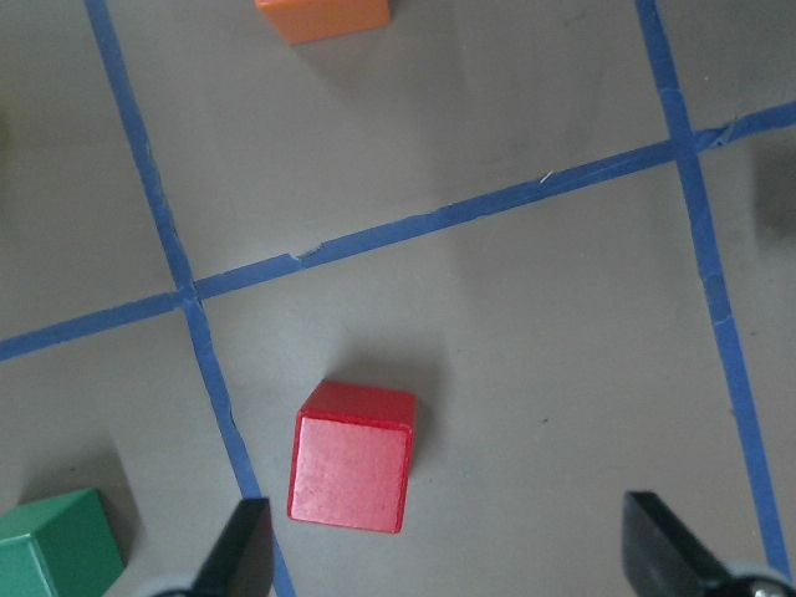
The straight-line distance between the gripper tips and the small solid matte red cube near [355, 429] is 8.5 cm.
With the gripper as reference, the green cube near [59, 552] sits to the left.
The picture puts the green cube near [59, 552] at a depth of 26.4 cm.
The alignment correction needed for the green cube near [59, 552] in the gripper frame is 16.9 cm to the left and 7.0 cm down.
